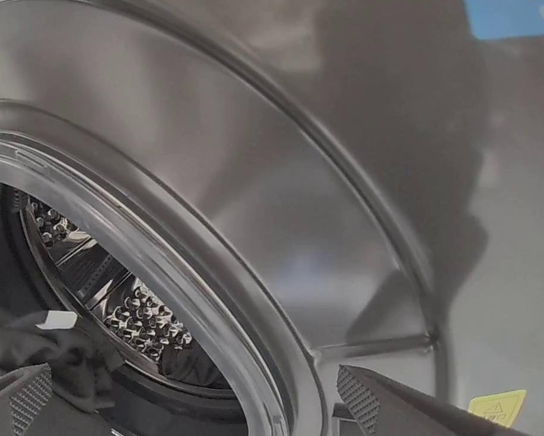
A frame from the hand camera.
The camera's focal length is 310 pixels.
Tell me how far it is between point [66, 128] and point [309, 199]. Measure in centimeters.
~8.8 centimeters.
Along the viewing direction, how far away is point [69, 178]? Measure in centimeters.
~9.9 centimeters.
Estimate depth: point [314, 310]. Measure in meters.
~0.097 meters.
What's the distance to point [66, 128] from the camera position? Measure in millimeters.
~91 millimeters.
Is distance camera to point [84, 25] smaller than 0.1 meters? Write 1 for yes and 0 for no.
1
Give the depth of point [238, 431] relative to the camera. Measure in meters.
~0.240 meters.
